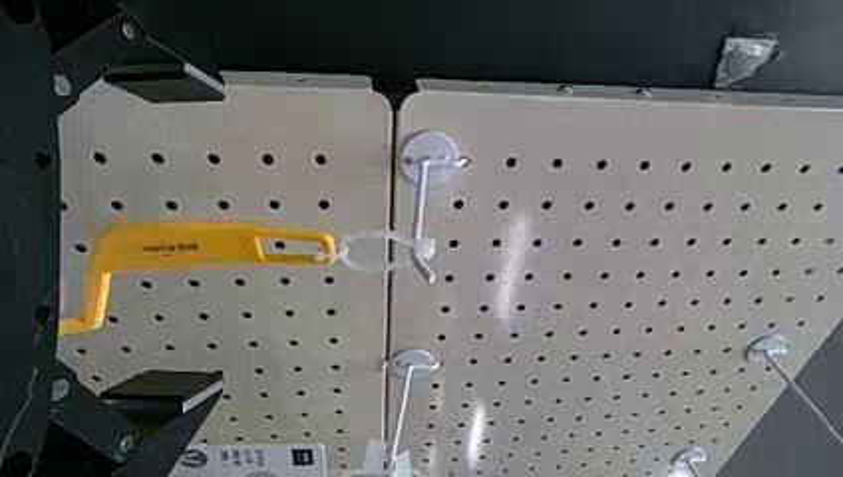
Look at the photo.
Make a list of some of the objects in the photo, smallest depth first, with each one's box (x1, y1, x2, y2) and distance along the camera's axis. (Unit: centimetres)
- yellow plastic handle tool: [60, 223, 336, 334], 16.7 cm
- white pegboard hook: [400, 131, 471, 284], 24.5 cm
- beige metal pegboard: [390, 81, 843, 477], 30.8 cm
- beige metal pegboard: [60, 74, 392, 469], 32.3 cm
- white pegboard hook: [386, 350, 441, 473], 33.9 cm
- white pegboard hook: [746, 334, 843, 445], 37.9 cm

